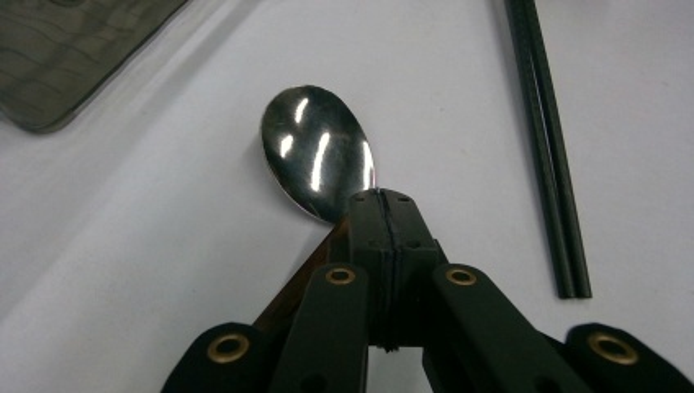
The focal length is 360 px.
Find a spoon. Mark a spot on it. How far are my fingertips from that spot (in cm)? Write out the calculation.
Where the fingertips would meet: at (377, 220), depth ≈ 11.4 cm
Spoon: at (316, 149), depth ≈ 11.9 cm
Ahead = object depth − fingertip depth = 11.9 − 11.4 = 0.5 cm
Right of the fingertips ≈ -2.0 cm
Down from the fingertips ≈ -2.3 cm
Total distance = √(ahead² + right² + down²) = √(0.5² + (-2.0)² + (-2.3)²) = 3.1 cm
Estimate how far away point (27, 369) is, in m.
0.100
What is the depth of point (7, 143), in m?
0.133
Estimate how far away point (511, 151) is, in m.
0.140
